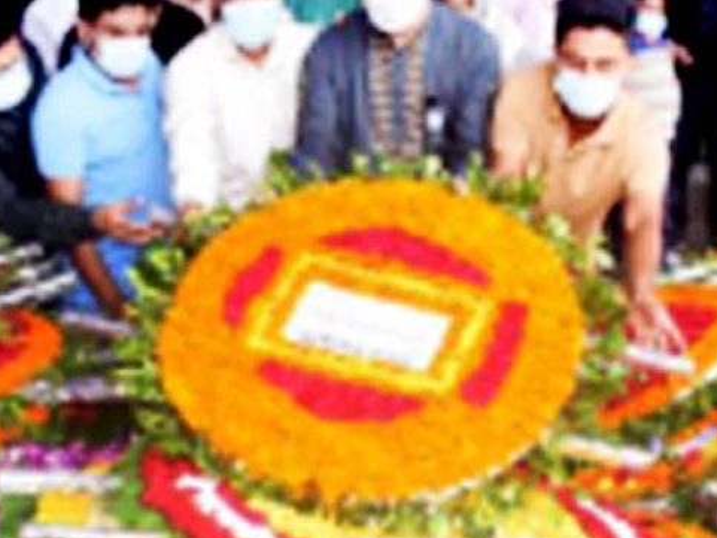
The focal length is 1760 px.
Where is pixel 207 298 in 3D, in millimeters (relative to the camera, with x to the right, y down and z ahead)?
(-341, 67, 3974)

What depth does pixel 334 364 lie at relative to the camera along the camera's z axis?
381 centimetres

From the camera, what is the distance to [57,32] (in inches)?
257

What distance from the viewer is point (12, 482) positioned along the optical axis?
378 cm

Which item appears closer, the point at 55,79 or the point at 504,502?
the point at 504,502

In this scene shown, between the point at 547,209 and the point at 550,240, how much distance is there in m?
0.56

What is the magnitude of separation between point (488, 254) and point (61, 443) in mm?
1106

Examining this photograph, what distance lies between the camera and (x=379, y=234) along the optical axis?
4098 millimetres

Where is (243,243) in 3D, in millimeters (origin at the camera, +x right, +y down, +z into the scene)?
(-269, -59, 4119)

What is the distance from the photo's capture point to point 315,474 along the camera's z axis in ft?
11.7

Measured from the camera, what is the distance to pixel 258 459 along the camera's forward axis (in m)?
3.60

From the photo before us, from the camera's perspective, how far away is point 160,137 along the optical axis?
512 cm

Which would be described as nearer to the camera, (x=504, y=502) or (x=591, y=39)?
(x=504, y=502)

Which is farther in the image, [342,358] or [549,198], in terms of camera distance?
[549,198]

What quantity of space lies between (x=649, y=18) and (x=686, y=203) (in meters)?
1.12

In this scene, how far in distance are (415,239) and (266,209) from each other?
39 centimetres

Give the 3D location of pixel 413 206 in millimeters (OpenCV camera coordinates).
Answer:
(130, -148, 4155)

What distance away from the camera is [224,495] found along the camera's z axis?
3539 mm

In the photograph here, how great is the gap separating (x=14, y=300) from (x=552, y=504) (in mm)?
1678

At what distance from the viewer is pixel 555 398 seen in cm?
375

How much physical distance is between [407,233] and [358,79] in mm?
777
